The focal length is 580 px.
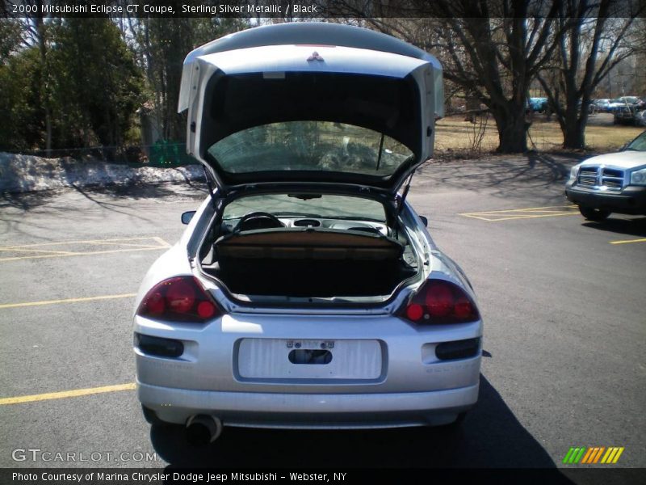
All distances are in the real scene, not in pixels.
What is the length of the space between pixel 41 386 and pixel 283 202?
2.34m

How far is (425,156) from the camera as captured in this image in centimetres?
388

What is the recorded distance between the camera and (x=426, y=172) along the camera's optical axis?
65.3 ft

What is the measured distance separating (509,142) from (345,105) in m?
21.8

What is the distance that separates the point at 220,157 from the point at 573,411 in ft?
9.72

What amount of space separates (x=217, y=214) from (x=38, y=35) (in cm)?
1956

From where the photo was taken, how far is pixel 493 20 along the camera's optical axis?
73.9 feet

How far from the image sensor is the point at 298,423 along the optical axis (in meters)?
2.82

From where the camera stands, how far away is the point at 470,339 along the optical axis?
9.85 feet

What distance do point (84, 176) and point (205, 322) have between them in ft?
52.7

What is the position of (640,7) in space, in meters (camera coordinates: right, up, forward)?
(11.43, 8.44, 20.97)

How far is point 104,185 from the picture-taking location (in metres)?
16.9

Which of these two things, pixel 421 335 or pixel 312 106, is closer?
pixel 421 335

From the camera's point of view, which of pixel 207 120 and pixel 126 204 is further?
pixel 126 204

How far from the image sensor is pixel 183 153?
19281mm

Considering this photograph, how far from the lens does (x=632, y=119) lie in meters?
41.2

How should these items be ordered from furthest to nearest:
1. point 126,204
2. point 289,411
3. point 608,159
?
point 126,204
point 608,159
point 289,411

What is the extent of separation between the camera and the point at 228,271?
3494 millimetres

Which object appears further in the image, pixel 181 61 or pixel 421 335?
pixel 181 61

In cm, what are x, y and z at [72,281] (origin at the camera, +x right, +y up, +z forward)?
(-295, -46, 687)

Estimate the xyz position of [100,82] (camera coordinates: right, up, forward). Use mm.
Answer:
(-7011, 5052, 18375)

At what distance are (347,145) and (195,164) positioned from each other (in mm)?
15483

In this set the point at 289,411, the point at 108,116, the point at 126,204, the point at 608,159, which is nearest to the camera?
the point at 289,411
